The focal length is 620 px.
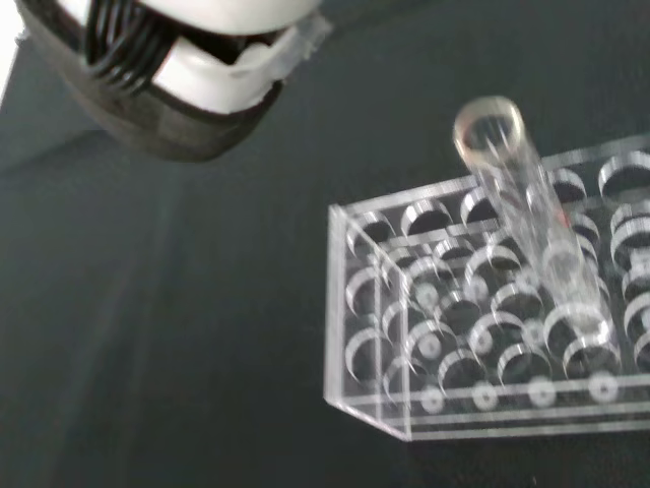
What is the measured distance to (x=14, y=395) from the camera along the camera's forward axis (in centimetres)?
42.9

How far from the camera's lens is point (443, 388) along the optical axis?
0.28m

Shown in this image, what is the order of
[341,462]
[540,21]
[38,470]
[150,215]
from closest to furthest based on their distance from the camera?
[341,462], [540,21], [38,470], [150,215]

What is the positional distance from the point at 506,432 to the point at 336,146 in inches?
7.66

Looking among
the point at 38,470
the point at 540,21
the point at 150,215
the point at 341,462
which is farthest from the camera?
the point at 150,215

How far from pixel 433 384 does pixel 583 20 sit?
0.21 m

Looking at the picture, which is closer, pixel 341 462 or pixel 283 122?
pixel 341 462

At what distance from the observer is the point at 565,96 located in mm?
320

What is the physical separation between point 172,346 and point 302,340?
0.09 metres

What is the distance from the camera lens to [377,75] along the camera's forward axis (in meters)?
0.39

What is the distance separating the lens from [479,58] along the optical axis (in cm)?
35.6

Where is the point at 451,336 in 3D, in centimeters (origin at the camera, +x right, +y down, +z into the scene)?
(5.8, 4.3, 29.3)

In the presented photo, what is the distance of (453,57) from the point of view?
1.201ft

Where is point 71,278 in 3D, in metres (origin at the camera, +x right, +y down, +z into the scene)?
(-0.186, 0.024, 0.454)

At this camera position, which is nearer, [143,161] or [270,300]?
[270,300]

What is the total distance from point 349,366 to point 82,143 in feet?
1.24

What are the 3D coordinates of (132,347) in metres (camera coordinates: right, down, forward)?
(-0.124, 0.065, 0.396)

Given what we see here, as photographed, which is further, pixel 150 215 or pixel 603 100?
pixel 150 215

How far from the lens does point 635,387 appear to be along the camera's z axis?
0.821 ft

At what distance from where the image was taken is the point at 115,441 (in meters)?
0.37

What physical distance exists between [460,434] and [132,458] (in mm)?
193

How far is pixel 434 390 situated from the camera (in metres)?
0.29

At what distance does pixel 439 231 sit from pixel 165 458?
0.20 m
